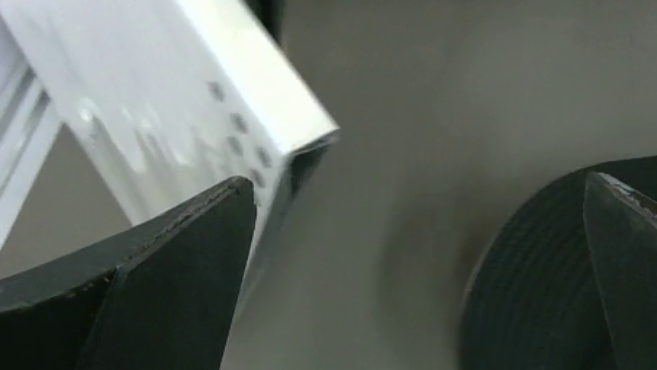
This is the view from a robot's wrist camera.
| jaw tip to the black hat distance | 0.156 m |
